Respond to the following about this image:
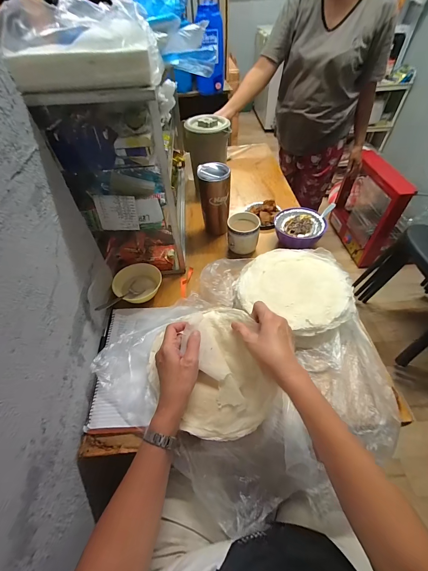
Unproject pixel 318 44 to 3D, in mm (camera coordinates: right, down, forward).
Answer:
(402, -929, 992)

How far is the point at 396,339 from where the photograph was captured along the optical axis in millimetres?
1301

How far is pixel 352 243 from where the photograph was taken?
171.0 cm

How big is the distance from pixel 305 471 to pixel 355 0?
4.713 feet

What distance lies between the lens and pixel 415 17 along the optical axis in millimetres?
1542

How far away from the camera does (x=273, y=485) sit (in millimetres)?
419

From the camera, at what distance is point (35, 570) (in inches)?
12.27

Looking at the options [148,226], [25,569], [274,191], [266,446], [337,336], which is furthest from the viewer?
[274,191]

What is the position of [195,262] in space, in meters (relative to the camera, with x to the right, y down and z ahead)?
(-0.051, -0.065, 0.717)

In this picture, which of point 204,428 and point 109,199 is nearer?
point 204,428

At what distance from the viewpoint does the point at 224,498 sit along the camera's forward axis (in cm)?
41.1

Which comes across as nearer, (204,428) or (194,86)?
(204,428)

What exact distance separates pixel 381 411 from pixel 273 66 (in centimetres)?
128.5

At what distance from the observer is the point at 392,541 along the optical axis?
0.278 m

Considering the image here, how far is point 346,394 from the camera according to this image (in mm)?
465

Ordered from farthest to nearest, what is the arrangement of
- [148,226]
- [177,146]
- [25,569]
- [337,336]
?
[177,146]
[148,226]
[337,336]
[25,569]

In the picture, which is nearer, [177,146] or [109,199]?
[109,199]

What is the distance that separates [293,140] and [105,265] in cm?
112.4

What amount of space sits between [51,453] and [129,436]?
0.117m

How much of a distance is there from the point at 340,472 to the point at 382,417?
0.166 metres

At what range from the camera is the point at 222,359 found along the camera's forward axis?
1.505 feet

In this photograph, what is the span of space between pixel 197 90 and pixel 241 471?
2.225 m

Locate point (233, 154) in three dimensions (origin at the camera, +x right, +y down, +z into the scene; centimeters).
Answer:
(8.8, -59.5, 116.8)
